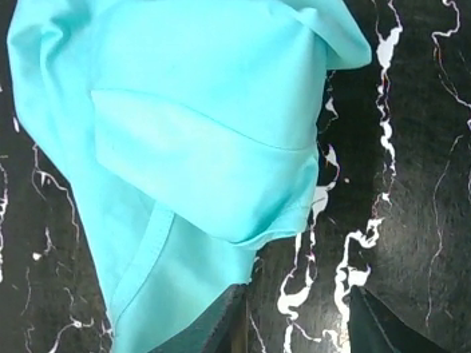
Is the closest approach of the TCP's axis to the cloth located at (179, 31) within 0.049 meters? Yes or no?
no

